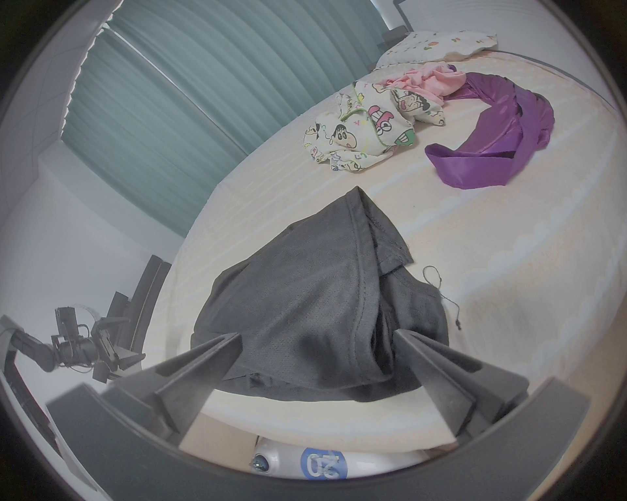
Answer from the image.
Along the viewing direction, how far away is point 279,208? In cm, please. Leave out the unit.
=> 32.6
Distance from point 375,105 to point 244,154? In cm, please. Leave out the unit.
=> 164.8
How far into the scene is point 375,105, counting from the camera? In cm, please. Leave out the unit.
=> 17.5
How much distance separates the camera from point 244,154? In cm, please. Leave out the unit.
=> 144.4
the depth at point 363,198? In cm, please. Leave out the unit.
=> 17.6
